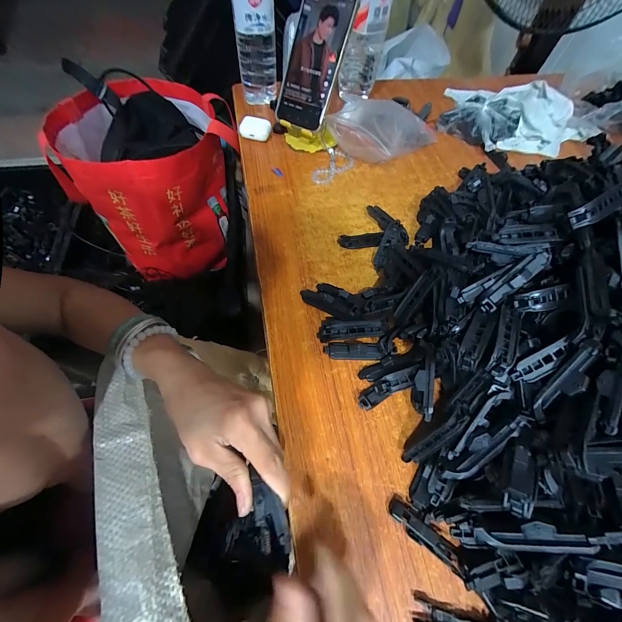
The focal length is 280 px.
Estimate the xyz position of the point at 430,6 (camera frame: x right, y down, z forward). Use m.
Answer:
(0.478, -1.215, 1.128)

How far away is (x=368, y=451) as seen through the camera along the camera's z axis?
0.267 metres

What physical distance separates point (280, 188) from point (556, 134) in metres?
0.529

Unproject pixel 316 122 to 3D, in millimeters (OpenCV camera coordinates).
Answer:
(9, -291, 437)

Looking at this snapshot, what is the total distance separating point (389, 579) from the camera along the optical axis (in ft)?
0.739

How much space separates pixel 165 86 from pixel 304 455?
28.81 inches

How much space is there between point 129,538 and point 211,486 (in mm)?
140

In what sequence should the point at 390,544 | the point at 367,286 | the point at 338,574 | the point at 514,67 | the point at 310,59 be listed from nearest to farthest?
1. the point at 338,574
2. the point at 390,544
3. the point at 367,286
4. the point at 310,59
5. the point at 514,67

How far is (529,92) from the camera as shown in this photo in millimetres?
531

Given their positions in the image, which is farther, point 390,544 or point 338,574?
point 390,544

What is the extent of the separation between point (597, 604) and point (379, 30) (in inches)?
28.37

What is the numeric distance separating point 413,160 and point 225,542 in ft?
2.089

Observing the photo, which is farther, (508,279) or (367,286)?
(367,286)

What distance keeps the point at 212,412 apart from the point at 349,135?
17.31 inches

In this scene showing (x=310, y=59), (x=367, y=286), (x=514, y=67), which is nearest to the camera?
(x=367, y=286)

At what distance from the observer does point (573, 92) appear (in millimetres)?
587

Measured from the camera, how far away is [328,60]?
396mm

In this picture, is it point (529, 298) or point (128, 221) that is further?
point (128, 221)

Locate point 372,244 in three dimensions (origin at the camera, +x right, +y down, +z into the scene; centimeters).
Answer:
(8.3, -9.0, 38.2)

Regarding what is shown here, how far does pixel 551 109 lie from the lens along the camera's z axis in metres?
0.519

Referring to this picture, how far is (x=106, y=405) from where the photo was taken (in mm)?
308

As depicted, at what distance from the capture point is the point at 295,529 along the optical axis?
0.770 ft

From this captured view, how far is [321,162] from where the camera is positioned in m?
0.457
